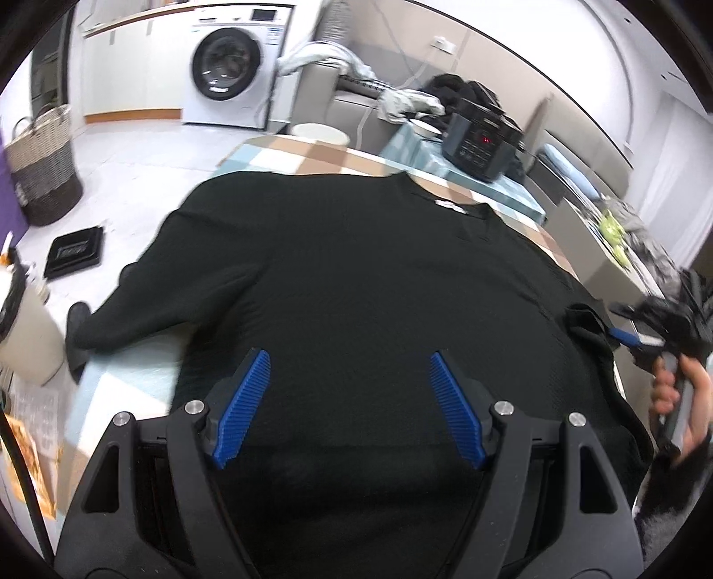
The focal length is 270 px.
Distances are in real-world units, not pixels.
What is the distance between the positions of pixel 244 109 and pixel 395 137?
1.105m

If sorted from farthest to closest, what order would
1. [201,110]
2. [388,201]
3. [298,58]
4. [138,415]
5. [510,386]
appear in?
[201,110] → [298,58] → [388,201] → [510,386] → [138,415]

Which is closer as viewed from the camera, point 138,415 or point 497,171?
point 138,415

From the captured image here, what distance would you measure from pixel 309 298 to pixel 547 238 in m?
0.661

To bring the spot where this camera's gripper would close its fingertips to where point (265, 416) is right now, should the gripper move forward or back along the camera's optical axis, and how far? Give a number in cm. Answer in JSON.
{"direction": "forward", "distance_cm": 3.9}

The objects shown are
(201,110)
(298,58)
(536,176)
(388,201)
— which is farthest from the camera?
(536,176)

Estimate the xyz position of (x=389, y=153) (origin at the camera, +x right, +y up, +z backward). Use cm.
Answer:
(22.8, 68.3, -131.0)

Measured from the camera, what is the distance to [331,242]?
0.301m

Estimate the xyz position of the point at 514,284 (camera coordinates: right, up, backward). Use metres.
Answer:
(0.248, -0.001, -0.350)

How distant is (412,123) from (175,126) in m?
1.839

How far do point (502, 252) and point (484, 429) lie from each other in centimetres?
41.4

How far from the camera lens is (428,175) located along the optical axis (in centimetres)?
56.7

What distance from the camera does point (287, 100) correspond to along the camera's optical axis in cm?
140.2

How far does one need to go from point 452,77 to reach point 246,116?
1.597 meters

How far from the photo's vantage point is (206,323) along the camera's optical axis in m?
0.191

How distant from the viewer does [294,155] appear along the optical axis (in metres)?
0.472

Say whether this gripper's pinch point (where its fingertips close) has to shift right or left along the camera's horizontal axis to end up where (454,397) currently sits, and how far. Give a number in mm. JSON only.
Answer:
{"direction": "right", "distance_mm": 37}

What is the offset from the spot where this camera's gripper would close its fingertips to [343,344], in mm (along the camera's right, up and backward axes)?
(-2, -15, -95)

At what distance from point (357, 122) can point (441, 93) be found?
2.416 feet

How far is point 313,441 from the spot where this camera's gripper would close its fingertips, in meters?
0.086

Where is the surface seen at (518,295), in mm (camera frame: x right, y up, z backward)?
(250, -16, -339)

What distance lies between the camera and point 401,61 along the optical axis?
164.3 centimetres

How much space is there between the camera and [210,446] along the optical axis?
59 mm

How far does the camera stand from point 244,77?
1.302 m

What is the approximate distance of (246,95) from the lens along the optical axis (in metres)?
1.458

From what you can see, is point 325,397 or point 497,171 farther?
point 497,171
